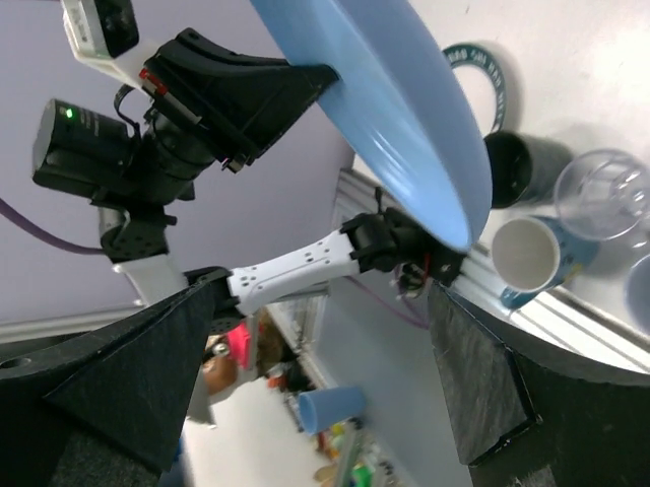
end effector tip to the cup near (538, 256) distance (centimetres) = 38
